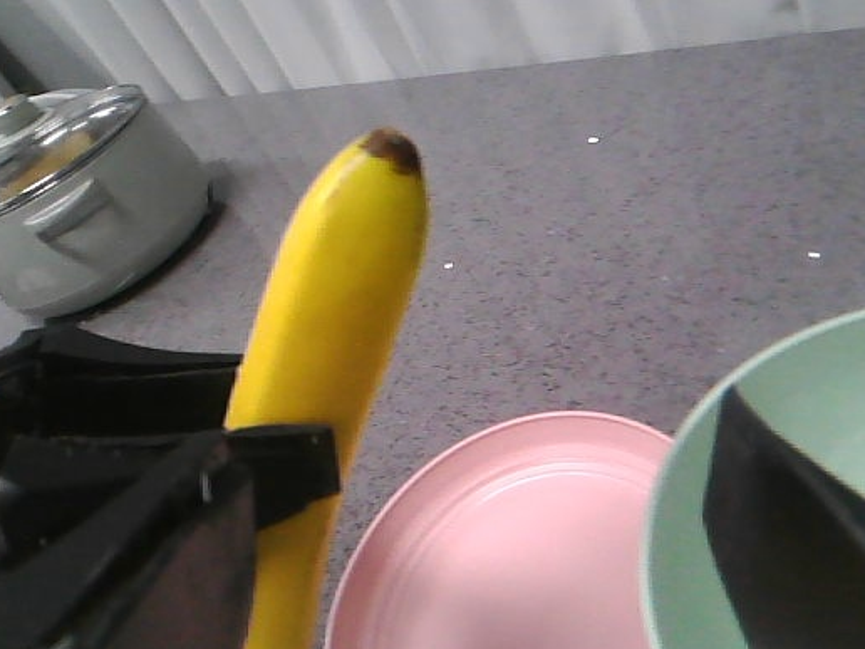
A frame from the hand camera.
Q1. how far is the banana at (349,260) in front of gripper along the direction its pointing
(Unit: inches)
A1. 3.8 inches.

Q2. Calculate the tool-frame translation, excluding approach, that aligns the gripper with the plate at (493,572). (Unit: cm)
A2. 1.3 centimetres right / 21.3 centimetres down.

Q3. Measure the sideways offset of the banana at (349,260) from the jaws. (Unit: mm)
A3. 31 millimetres left.

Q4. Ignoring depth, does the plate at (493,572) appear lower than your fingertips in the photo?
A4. Yes.

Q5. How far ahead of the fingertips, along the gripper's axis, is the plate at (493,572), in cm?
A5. 22.6 centimetres.

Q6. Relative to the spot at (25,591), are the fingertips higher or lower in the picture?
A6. Higher.

